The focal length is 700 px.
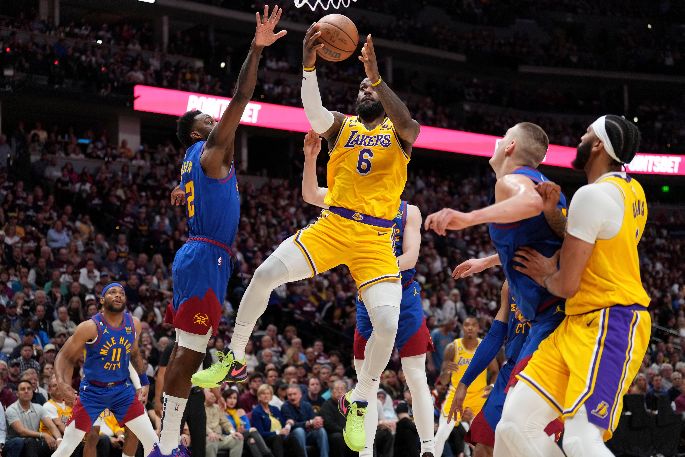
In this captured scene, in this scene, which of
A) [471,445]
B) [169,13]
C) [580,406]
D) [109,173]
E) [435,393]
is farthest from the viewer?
[169,13]

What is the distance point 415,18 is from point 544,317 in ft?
94.2

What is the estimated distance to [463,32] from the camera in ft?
107

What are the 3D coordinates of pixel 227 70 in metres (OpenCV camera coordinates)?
(-4.05, -5.59, 24.77)

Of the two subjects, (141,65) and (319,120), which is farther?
(141,65)

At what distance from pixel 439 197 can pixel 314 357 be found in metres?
13.8

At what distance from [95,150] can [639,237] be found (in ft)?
60.6

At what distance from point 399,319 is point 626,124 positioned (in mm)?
3279

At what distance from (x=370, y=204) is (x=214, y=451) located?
5.38 m

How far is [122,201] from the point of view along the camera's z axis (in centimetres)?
1778

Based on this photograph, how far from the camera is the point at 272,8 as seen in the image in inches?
937

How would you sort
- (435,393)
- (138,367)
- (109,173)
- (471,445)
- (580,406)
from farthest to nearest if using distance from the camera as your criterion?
(109,173) → (435,393) → (138,367) → (471,445) → (580,406)

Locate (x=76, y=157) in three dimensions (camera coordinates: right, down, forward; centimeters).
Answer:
(-732, -194, 1930)

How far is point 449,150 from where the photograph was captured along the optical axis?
81.8 feet

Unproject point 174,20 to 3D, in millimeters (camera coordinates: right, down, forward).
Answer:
(-6153, -7624, 25750)

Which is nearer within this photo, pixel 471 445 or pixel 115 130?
pixel 471 445

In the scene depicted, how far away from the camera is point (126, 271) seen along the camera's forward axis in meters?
14.6

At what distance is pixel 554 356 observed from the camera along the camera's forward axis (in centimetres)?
394

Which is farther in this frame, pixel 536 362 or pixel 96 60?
pixel 96 60

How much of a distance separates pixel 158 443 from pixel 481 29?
3064 centimetres

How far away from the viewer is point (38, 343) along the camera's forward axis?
11211 mm

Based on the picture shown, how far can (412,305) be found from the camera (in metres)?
6.89

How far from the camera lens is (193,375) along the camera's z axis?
5305 millimetres
